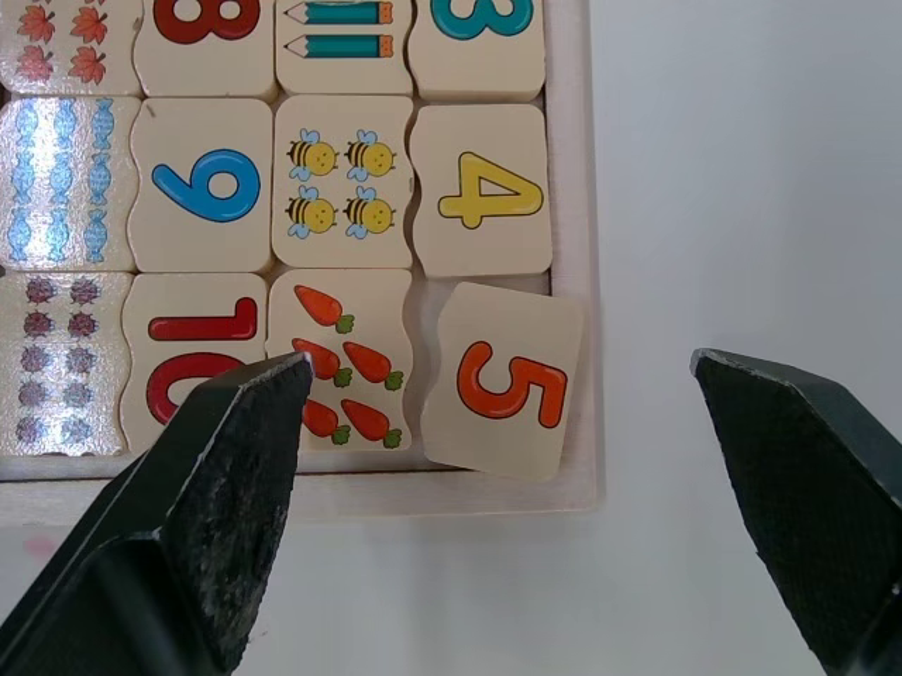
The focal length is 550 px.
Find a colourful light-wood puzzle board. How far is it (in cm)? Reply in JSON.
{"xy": [481, 493], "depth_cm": 10.9}
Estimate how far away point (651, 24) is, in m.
0.114
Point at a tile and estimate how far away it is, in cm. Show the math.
Location: (199, 218)
Edges: (200, 99), (200, 271)
Size in the image = 271 - 99 = 172 px
Real size ~ 3.5 cm
Depth = focal length * real size / size in the image = 550 * 3.5 / 172 = 11.2 cm
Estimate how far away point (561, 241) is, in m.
0.112
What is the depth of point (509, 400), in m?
0.108
